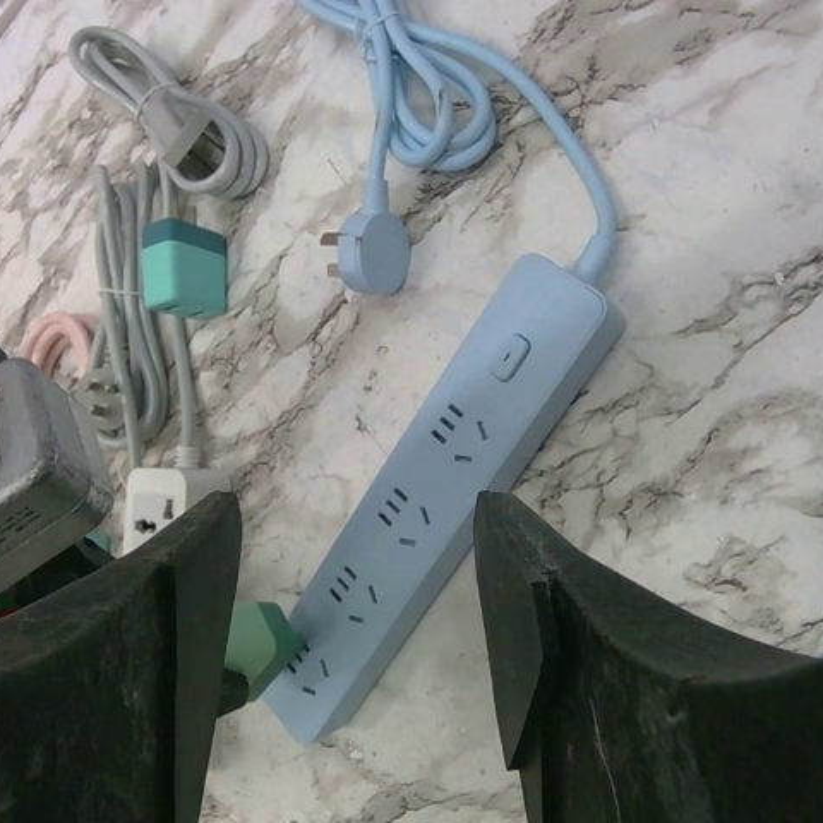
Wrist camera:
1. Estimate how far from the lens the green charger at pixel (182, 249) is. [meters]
Roughly 0.389 m.
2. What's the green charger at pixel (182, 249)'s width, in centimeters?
Roughly 4.5 cm.
